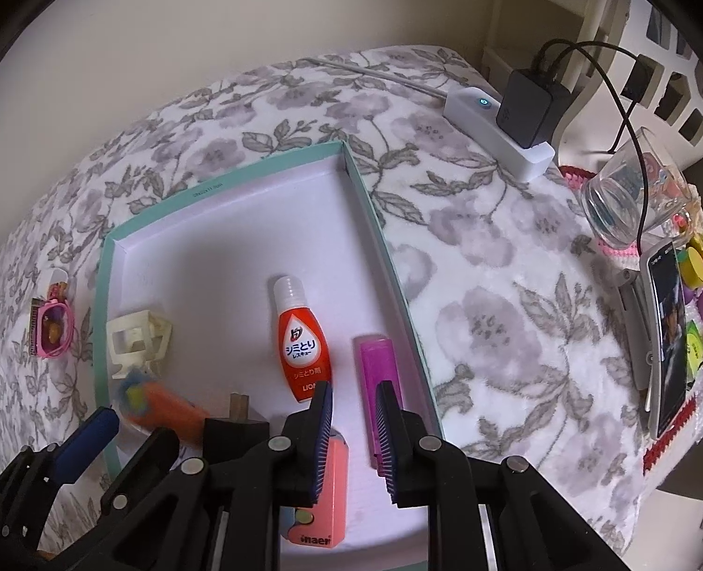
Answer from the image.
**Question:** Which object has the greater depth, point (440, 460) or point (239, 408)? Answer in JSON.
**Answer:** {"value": "point (239, 408)"}

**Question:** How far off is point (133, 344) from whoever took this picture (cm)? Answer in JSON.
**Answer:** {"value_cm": 15.9}

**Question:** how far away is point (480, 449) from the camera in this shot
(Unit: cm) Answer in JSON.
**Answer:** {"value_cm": 14.3}

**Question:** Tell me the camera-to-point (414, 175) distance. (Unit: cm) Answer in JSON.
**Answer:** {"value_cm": 22.2}

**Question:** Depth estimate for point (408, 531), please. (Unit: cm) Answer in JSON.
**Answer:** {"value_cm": 12.5}

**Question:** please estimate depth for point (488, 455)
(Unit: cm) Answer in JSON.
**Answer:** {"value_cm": 14.1}

